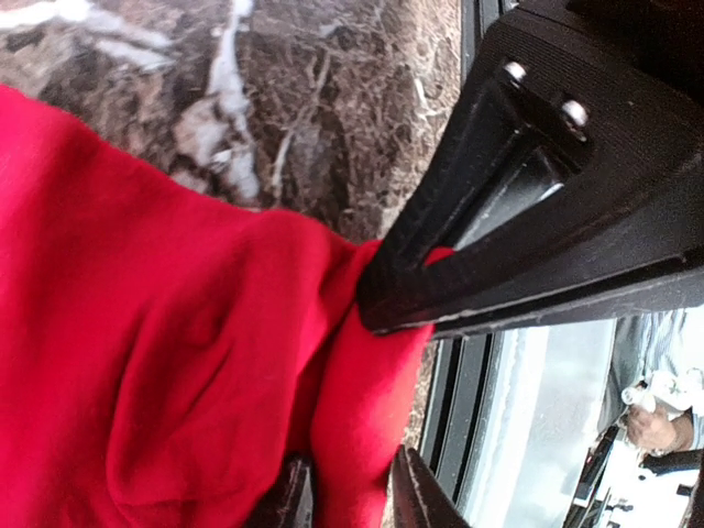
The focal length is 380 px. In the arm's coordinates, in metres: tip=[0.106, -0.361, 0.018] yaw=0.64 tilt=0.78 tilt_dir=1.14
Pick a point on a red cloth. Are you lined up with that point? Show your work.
Red cloth: at (187, 345)
Going straight down, the gripper lands at: (351, 462)
Error right in the picture ≈ -0.036 m
Error up in the picture ≈ 0.038 m
Picture right, in the arm's axes = (cos(yaw), sin(yaw)) = (cos(0.64), sin(0.64)) = (0.802, 0.597)
Picture up, in the arm's axes = (-sin(yaw), cos(yaw)) = (-0.597, 0.802)
Move = error right × picture right + error up × picture up = -0.036 × (0.802, 0.597) + 0.038 × (-0.597, 0.802) = (-0.052, 0.009) m
Target = tip + move = (0.106, -0.361) + (-0.052, 0.009) = (0.054, -0.352) m
Distance to move = √((-0.052)² + 0.009²) = 0.053 m
Lined up (within 0.02 m)? 0.053 ≥ 0.02, so no
